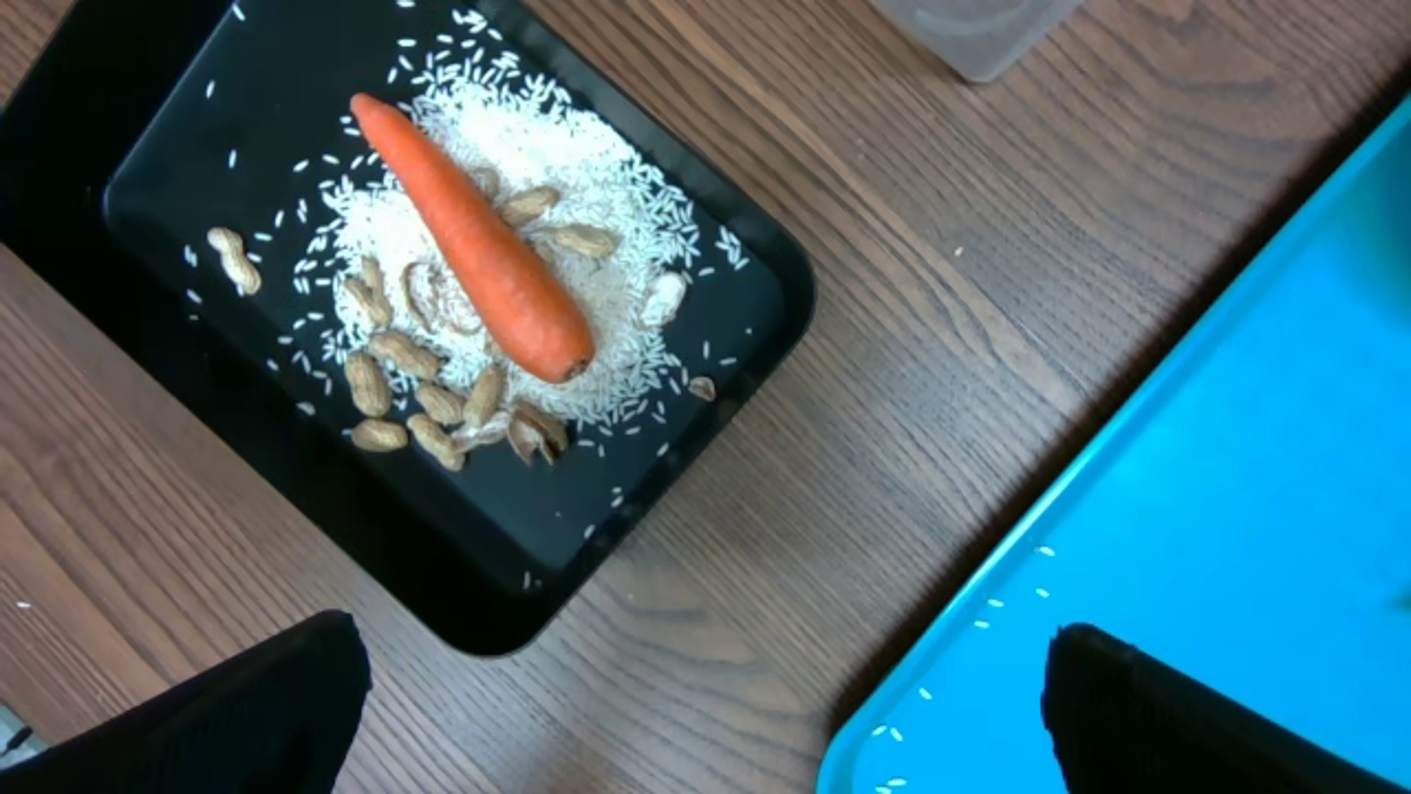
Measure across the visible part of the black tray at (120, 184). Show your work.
Actual size ≈ 18.8 cm
Edges: (212, 425), (556, 41)
Size in the image = √((556 − 212)² + (425 − 41)²) = 516 px
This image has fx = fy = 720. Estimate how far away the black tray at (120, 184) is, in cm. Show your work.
Distance = focal length × actual size ÷ size in the image = 720 × 18.8 ÷ 516 = 26.2 cm
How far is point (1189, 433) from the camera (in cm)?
25.4
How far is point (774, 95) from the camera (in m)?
0.263
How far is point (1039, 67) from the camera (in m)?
0.253
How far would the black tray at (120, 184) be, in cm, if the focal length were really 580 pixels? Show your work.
Distance = focal length × actual size ÷ size in the image = 580 × 18.8 ÷ 516 = 21.1 cm
